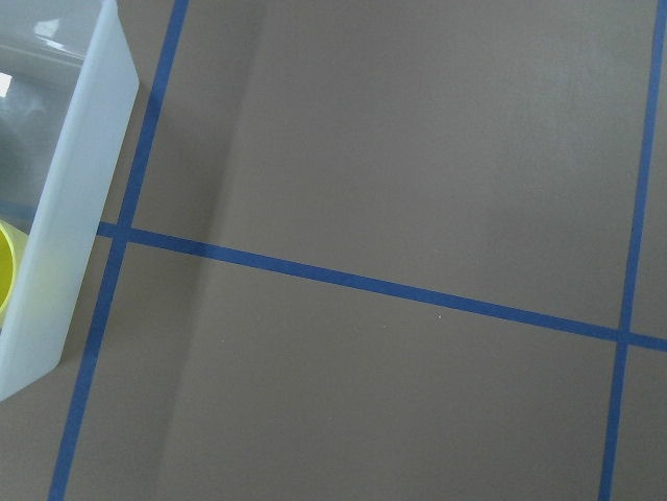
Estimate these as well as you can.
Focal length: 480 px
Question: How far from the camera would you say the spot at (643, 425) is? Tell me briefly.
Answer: Somewhere near 0.389 m.

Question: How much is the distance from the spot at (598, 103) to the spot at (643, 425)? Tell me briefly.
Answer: About 0.267 m.

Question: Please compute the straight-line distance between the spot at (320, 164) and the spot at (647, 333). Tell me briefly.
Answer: Around 0.301 m, point to point.

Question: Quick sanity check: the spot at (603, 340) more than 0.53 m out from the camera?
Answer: Nope.

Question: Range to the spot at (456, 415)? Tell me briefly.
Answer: About 0.367 m.

